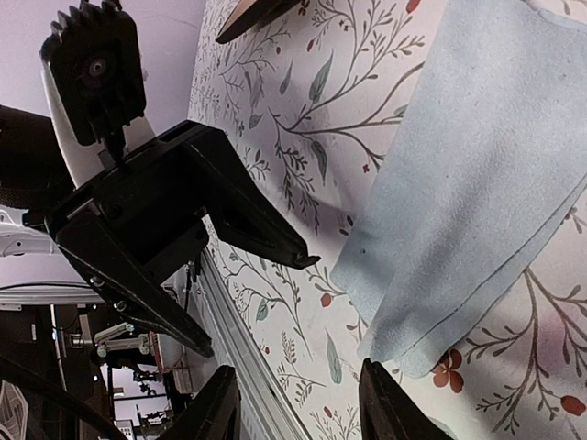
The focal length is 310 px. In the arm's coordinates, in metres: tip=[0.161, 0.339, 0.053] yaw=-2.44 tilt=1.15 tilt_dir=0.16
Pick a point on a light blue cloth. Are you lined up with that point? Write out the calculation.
Light blue cloth: at (481, 178)
Going straight down, the gripper lands at: (398, 348)
Gap right in the picture ≈ 0.037 m
Gap up in the picture ≈ 0.063 m
Picture right, in the arm's axes = (cos(yaw), sin(yaw)) = (cos(-2.44), sin(-2.44)) = (-0.764, -0.645)
Picture up, in the arm's axes = (-sin(yaw), cos(yaw)) = (0.645, -0.764)
Move = gap right * picture right + gap up * picture up = 0.037 * (-0.764, -0.645) + 0.063 * (0.645, -0.764) = (0.012, -0.072) m
New position = tip + move = (0.161, 0.339) + (0.012, -0.072) = (0.173, 0.267) m
Distance to move = sqrt(0.012^2 + (-0.072)^2) = 0.073 m
Lined up (within 0.02 m)? 0.073 >= 0.02, so no
